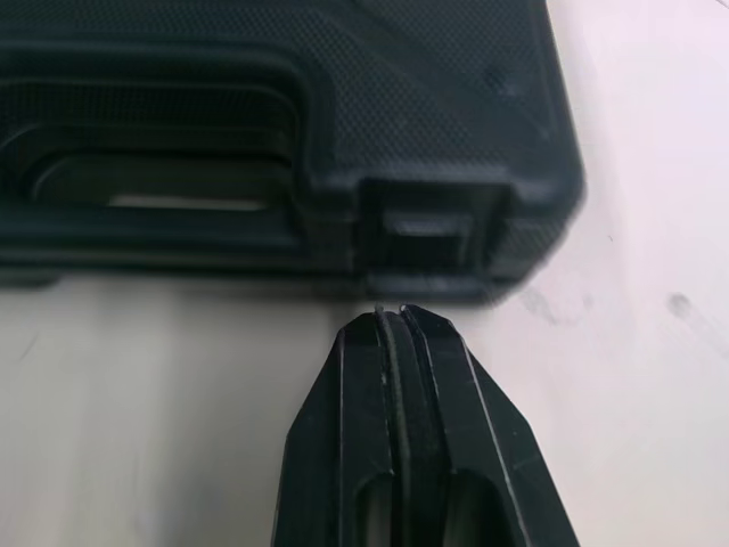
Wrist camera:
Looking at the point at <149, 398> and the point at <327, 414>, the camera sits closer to the point at <327, 414>.
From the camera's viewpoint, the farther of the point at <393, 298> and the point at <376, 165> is the point at <393, 298>.
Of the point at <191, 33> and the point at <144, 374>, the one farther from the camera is the point at <144, 374>.
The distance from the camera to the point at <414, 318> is 7.4 cm.
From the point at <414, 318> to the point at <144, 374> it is 6.6 cm.
